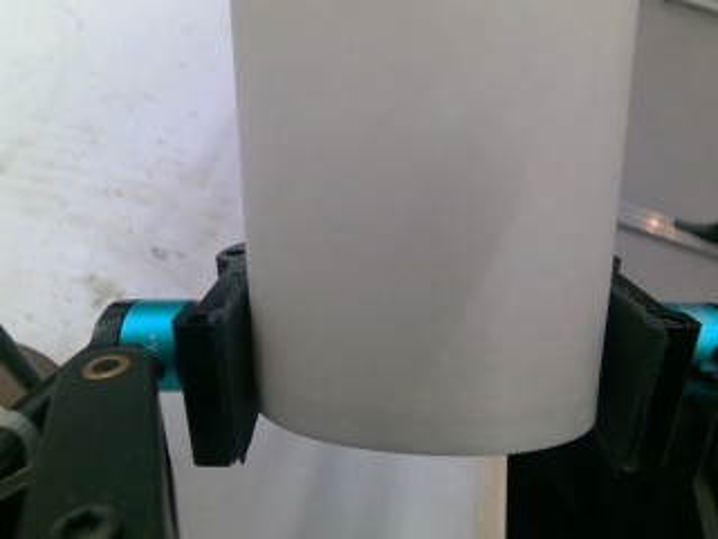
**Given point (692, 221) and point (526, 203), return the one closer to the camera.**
point (526, 203)

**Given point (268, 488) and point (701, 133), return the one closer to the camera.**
point (268, 488)

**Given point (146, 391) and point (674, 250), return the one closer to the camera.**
point (146, 391)

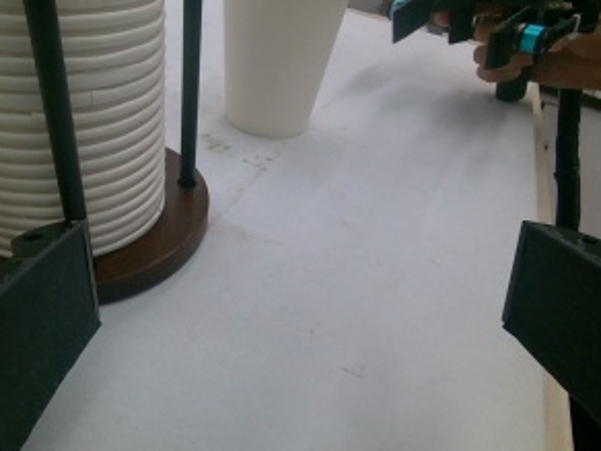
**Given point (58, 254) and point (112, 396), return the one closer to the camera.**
point (58, 254)

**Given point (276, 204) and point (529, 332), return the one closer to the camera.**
point (529, 332)

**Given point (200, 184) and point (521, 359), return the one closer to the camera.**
point (521, 359)

